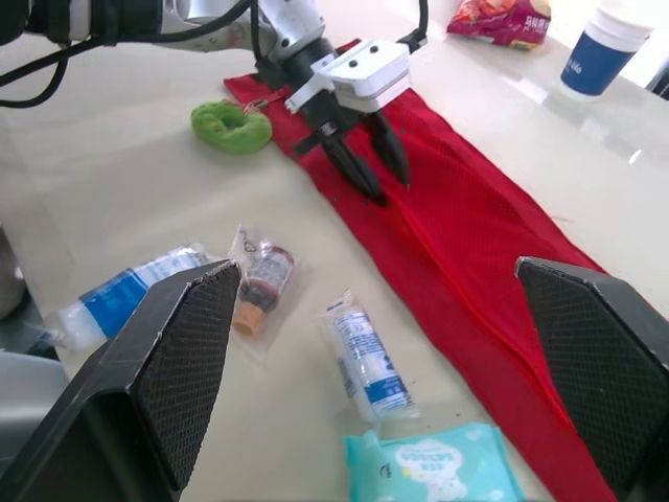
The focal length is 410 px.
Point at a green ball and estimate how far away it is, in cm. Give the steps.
Position in the image: (235, 131)
Edge pixels: (191, 113), (267, 141)
Size in the image = sqrt((267 - 191)**2 + (141 - 113)**2) = 81 px
Real size ~ 7.6 cm
Depth = focal length * real size / size in the image = 410 * 7.6 / 81 = 38.5 cm
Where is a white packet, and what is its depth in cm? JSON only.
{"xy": [372, 382], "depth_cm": 25.5}
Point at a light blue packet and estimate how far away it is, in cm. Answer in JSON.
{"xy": [458, 464], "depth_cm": 23.0}
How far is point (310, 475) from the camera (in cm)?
23.1
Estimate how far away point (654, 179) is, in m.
0.474
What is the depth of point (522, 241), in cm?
35.4
